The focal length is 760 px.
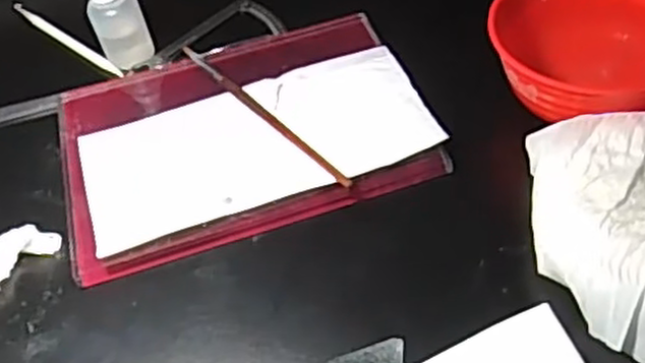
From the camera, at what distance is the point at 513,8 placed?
0.420m

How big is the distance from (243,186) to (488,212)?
0.128 metres

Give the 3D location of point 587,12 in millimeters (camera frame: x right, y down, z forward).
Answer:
(144, -92, 408)

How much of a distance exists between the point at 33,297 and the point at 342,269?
0.154 meters

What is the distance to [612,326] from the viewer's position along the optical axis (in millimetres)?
309

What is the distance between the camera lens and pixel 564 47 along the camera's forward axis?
41.6cm

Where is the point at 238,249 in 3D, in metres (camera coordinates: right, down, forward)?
(-0.042, 0.035, 0.387)

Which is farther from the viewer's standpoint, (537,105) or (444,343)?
(537,105)

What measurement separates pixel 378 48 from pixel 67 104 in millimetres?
191

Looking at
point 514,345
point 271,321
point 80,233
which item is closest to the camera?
point 514,345

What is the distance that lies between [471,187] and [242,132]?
0.427ft

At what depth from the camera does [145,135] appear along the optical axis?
438mm

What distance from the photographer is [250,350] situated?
1.143 feet

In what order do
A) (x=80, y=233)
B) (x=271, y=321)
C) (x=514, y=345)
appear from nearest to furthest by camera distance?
1. (x=514, y=345)
2. (x=271, y=321)
3. (x=80, y=233)

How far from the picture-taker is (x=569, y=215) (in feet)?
1.118

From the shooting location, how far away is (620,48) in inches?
15.79

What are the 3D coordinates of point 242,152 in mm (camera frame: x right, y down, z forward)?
(-43, -16, 419)

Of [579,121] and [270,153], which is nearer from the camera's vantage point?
[579,121]

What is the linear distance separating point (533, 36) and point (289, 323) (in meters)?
0.209

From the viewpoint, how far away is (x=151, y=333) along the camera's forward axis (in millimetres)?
365

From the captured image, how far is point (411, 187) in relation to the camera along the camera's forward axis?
401 millimetres

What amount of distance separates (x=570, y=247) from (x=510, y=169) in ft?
0.258

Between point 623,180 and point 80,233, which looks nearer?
point 623,180
